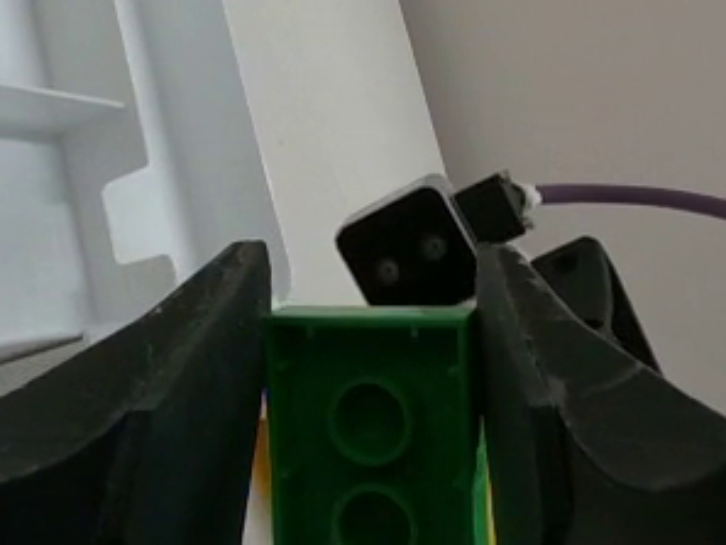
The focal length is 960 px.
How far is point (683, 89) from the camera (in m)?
0.772
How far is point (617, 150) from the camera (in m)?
0.787
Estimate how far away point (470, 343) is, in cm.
12.5
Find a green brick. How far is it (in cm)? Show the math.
Location: (377, 463)
Endpoints: (275, 525), (478, 516)
Size in pixels = sqrt((478 - 275)^2 + (525 - 516)^2) = 203 px
Real size: about 2.6 cm
Distance = focal length * real size / size in pixels = 960 * 2.6 / 203 = 12.3 cm
